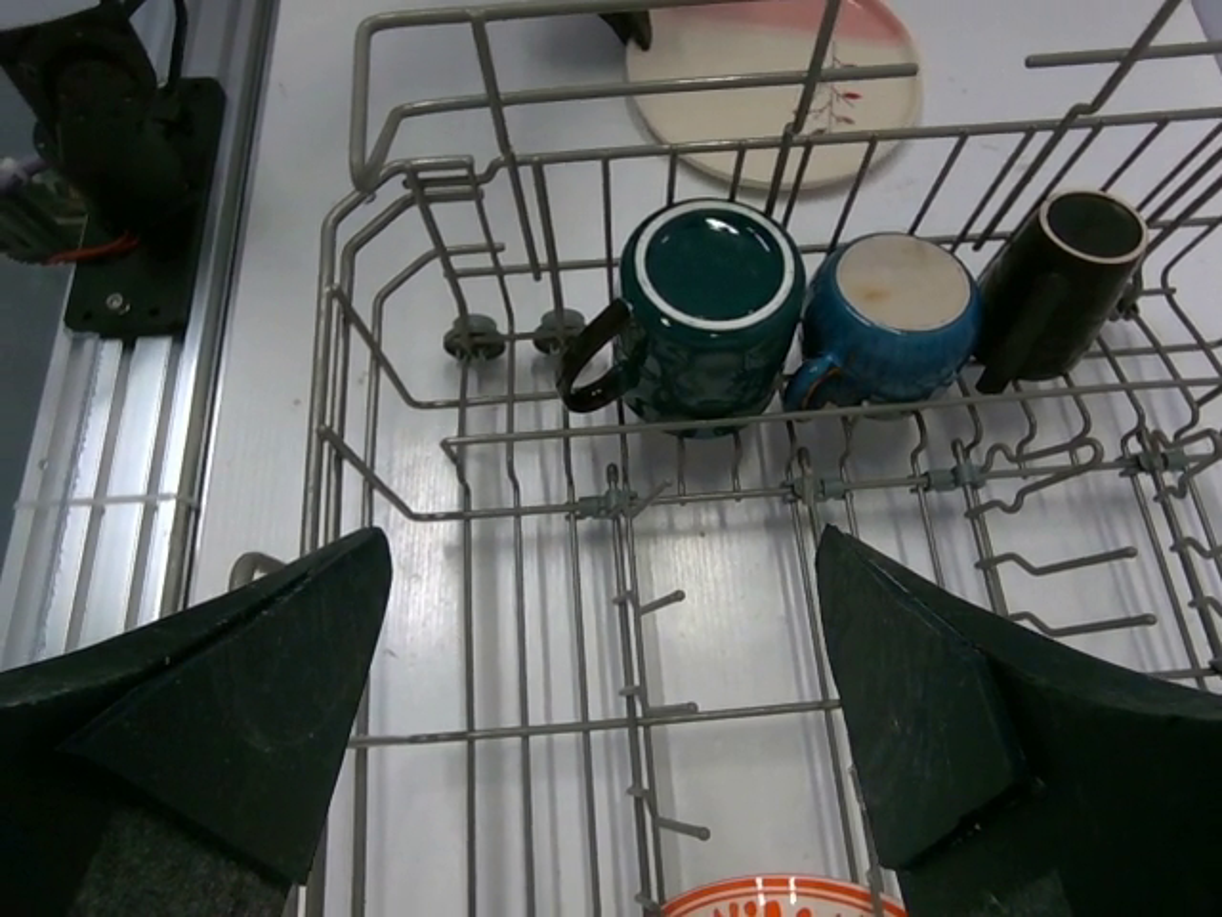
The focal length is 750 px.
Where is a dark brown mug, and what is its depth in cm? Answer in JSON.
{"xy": [1068, 268], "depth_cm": 34.4}
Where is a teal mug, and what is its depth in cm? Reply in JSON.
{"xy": [711, 287], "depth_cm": 32.6}
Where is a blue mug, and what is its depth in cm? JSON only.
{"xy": [888, 308], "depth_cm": 34.8}
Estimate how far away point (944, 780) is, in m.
0.089
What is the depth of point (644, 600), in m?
0.401
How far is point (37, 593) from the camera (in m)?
0.403
